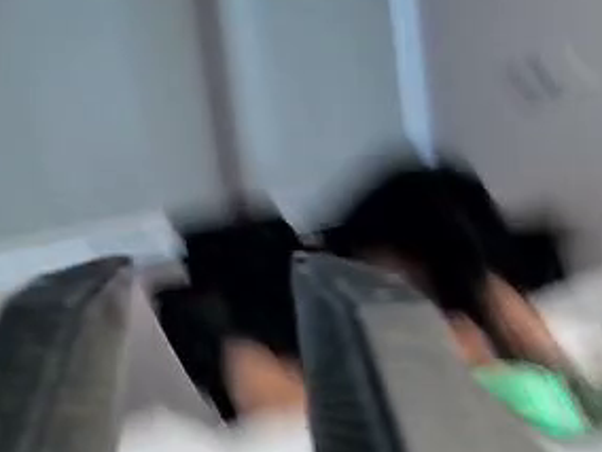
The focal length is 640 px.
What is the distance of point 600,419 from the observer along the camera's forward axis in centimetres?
77.3

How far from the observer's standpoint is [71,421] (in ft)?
0.210

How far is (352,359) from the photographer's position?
2.74 inches

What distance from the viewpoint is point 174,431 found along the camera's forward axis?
2.959ft

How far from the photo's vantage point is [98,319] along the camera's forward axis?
7.5cm

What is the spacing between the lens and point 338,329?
7.4 centimetres

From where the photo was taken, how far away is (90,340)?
71 millimetres
